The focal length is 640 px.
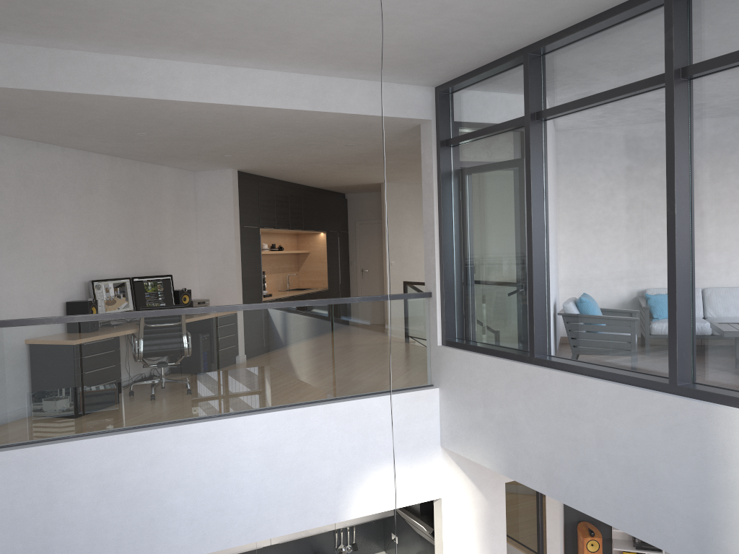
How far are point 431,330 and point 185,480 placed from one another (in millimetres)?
2540

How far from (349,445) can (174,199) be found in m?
4.56

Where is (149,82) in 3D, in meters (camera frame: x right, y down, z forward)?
(-1.65, -1.46, 4.80)

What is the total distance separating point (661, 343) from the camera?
399 centimetres

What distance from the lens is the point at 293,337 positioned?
546 cm

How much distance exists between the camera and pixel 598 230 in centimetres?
441

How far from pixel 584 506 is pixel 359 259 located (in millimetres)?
9098

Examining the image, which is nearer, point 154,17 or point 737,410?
point 737,410

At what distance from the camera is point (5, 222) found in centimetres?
603

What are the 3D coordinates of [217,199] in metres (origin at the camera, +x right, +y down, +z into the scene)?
(-2.11, -1.08, 8.90)

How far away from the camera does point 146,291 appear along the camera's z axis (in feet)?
25.5

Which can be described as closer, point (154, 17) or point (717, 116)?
point (717, 116)

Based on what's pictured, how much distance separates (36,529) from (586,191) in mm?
4552

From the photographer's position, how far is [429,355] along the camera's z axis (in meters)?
6.08

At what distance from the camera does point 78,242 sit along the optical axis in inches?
272

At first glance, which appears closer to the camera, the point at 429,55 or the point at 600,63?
the point at 600,63

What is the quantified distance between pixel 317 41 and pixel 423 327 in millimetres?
2766

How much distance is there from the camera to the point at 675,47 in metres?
3.69

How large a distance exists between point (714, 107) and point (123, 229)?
6.29 metres

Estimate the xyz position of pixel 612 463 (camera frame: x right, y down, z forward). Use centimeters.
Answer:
(158, 122, 417)

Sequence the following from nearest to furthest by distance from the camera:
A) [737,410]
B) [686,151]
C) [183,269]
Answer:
[737,410] → [686,151] → [183,269]

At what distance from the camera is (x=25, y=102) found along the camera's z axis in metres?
4.81

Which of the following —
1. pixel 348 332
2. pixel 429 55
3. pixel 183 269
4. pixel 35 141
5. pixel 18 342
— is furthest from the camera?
pixel 183 269
